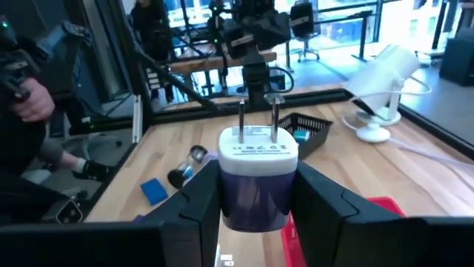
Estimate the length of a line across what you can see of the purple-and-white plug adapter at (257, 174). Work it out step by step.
Actual size ~ 4.7 cm
Edges: (257, 125), (257, 231)
Size in pixels = 231 - 125 = 106 px
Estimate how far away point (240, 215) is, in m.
0.10
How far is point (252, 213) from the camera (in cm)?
9.6
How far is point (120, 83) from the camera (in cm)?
365.2
